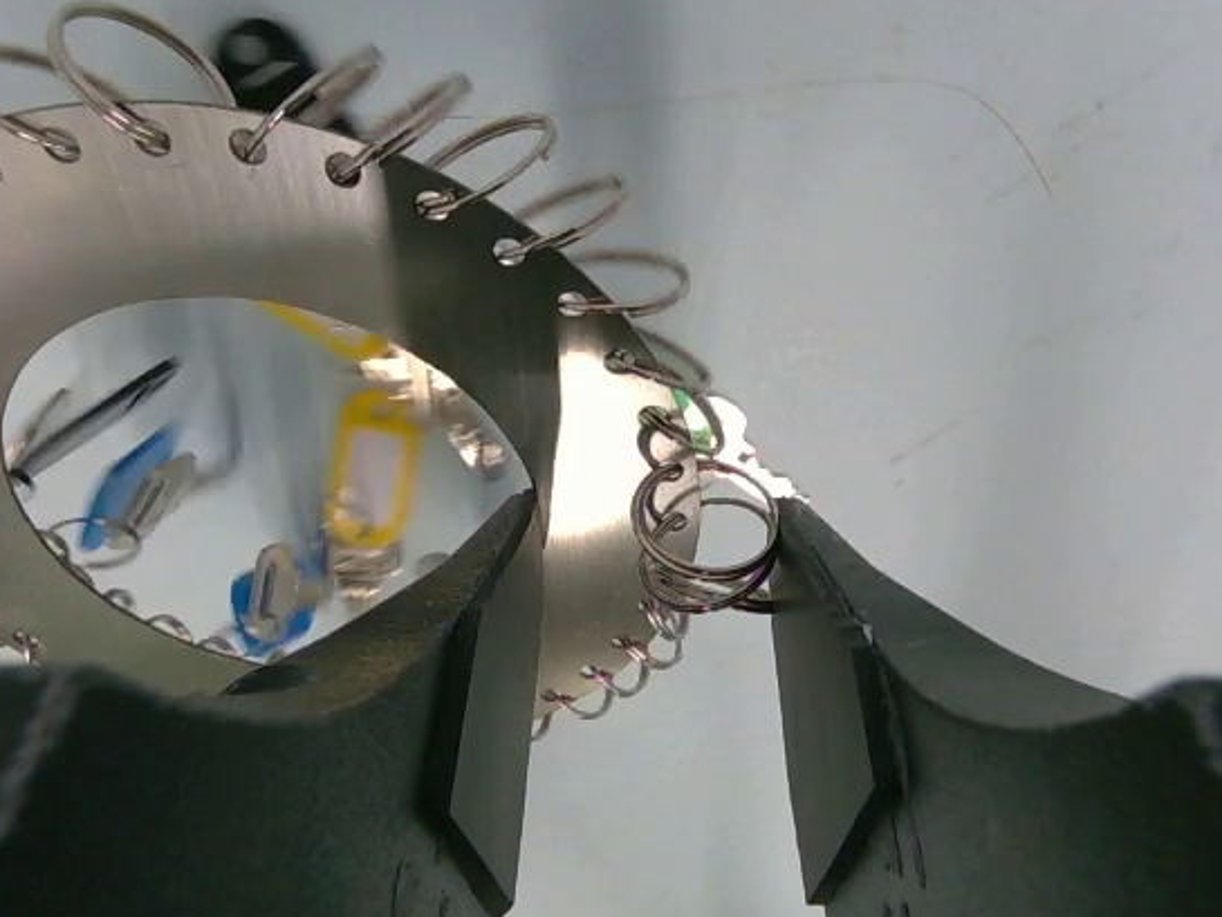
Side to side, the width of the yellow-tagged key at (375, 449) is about 2cm.
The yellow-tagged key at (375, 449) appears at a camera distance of 24cm.
